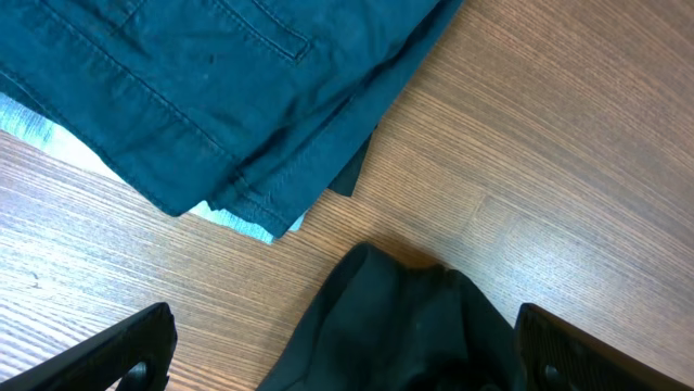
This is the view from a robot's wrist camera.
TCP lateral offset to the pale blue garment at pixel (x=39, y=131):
left 17.9 cm
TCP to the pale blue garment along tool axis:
12.7 cm
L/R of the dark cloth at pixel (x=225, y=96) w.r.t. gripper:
left
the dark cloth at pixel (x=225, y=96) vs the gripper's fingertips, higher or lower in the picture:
higher
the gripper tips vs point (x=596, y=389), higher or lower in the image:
higher
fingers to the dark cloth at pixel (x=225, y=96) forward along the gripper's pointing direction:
9.4 cm
